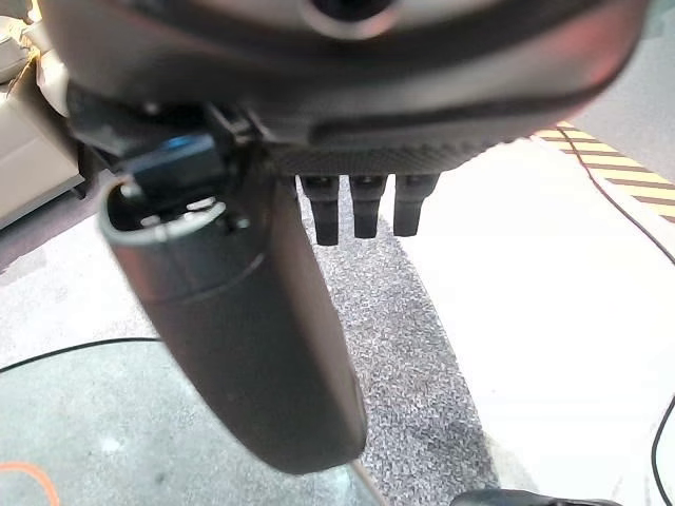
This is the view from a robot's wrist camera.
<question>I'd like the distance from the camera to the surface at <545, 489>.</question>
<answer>Around 41.4 cm</answer>
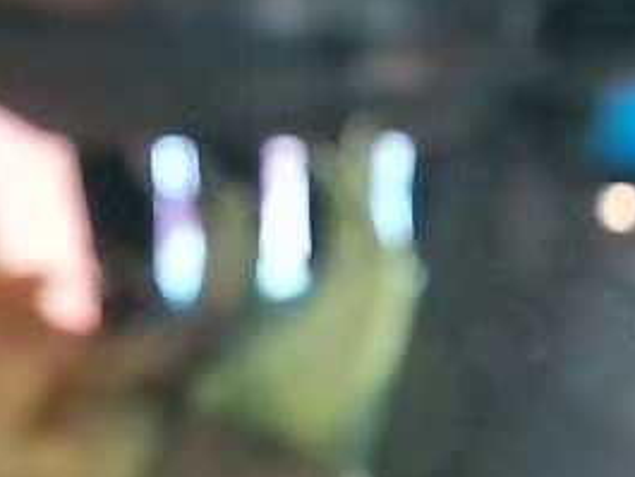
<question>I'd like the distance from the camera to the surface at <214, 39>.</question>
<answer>Around 5.9 cm</answer>
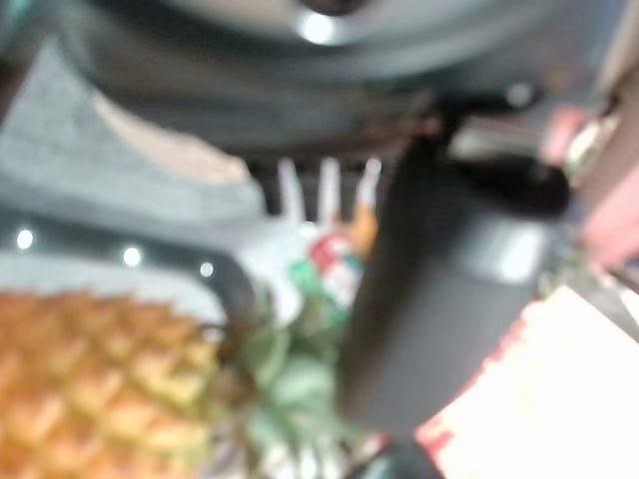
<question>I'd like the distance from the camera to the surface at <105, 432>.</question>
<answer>Around 9.9 cm</answer>
